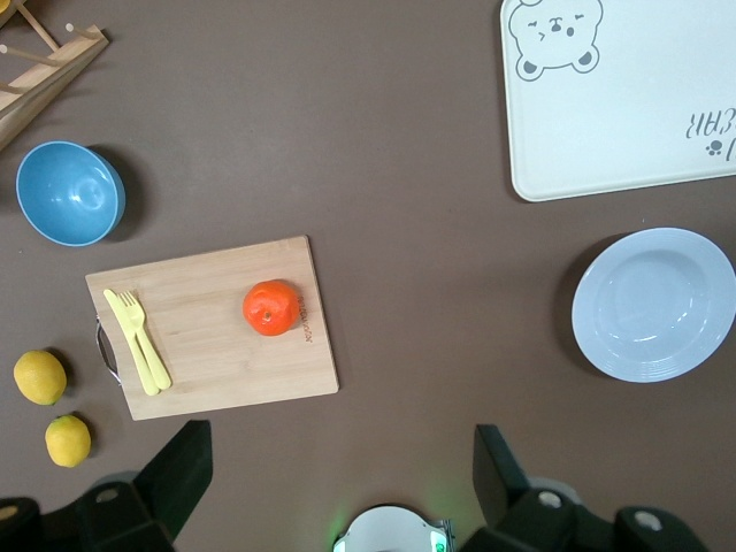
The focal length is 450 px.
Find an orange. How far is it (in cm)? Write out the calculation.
Position in the image: (271, 301)
Endpoints: (243, 308), (299, 308)
Span in the image = 299 - 243 = 56 px
Real span ≈ 7.3 cm
Distance from the camera = focal length · real span / span in the image = 450 · 7.3 / 56 = 58.7 cm
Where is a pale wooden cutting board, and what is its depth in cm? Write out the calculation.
Position in the image: (223, 365)
Endpoints: (114, 350), (322, 313)
Span in the image = √((322 - 114)² + (350 - 313)²) = 211 px
Real span ≈ 32.3 cm
Distance from the camera = focal length · real span / span in the image = 450 · 32.3 / 211 = 68.9 cm
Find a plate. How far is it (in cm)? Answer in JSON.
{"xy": [656, 298], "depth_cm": 62.4}
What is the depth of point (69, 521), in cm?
10.2
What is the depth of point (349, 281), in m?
0.64
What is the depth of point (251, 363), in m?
0.66
